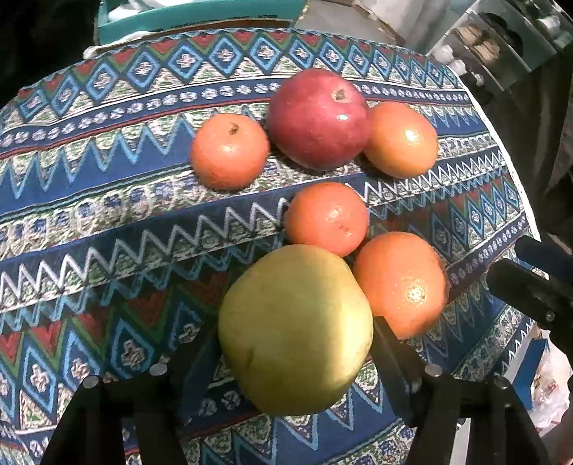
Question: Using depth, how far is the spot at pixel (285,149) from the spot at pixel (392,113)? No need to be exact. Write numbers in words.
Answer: Nine centimetres

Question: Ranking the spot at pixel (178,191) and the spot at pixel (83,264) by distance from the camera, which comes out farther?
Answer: The spot at pixel (178,191)

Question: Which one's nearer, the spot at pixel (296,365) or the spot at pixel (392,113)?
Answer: The spot at pixel (296,365)

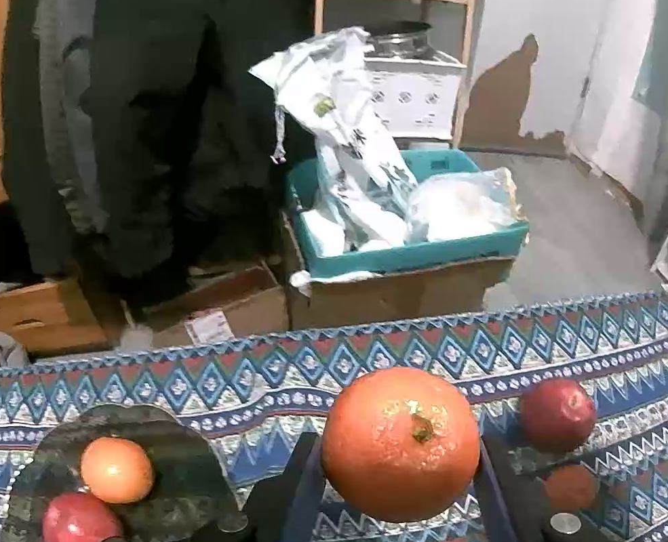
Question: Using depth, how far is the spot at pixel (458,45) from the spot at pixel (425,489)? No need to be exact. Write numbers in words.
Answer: Ninety-six centimetres

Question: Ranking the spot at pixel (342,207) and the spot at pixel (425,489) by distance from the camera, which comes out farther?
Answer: The spot at pixel (342,207)

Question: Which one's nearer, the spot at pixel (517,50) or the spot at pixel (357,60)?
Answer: The spot at pixel (357,60)

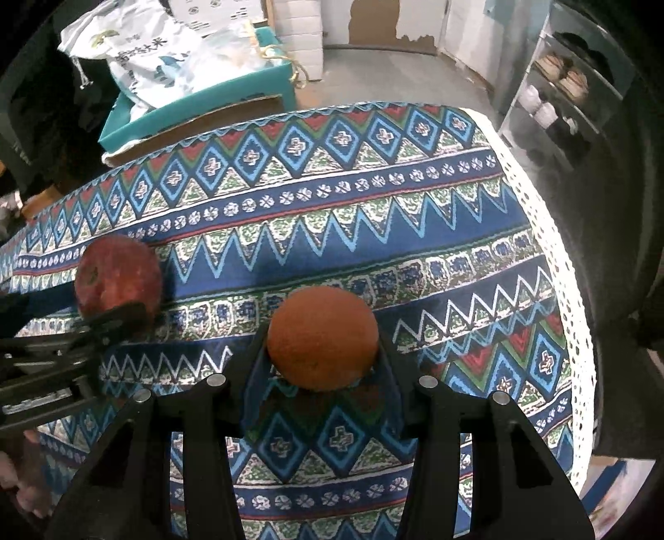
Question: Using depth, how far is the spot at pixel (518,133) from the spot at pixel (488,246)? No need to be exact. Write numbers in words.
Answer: Ninety-eight centimetres

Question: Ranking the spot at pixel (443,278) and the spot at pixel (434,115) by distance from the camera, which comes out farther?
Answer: The spot at pixel (434,115)

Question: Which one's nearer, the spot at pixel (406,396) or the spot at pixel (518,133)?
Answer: The spot at pixel (406,396)

